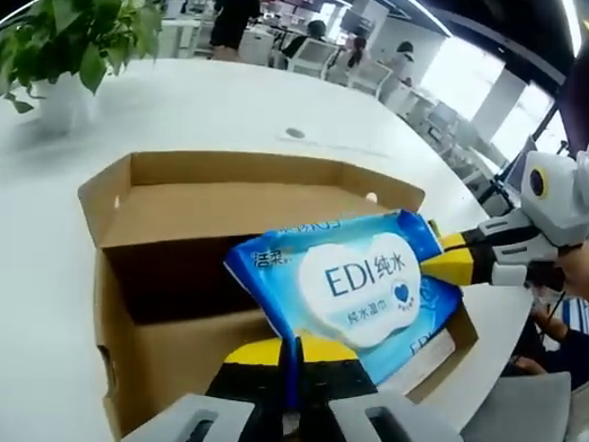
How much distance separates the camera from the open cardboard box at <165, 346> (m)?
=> 0.160 m
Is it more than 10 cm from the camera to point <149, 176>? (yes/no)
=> yes
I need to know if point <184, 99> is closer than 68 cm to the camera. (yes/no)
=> yes
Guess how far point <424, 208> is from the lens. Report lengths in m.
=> 0.470 m
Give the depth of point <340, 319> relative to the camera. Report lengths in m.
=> 0.125 m
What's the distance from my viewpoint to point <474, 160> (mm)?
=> 1816 mm
